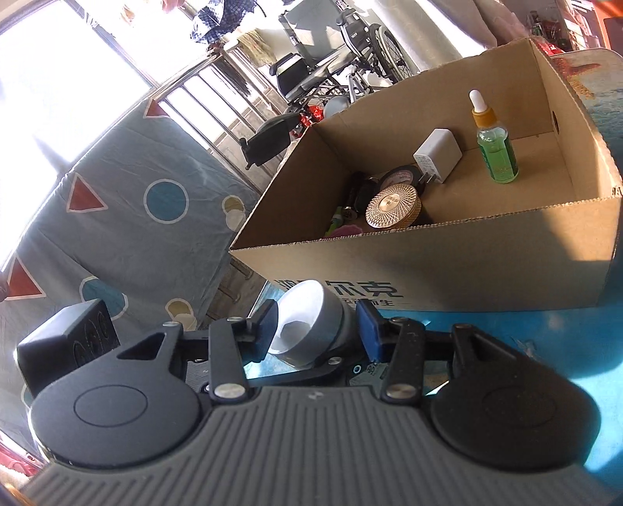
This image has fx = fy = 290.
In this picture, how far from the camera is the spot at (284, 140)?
4.0 ft

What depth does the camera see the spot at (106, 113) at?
4.2 ft

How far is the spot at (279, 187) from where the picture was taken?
1.1 ft

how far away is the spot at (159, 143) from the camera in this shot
4.2 ft

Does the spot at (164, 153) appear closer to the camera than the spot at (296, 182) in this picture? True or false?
False

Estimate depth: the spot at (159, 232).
4.0 ft

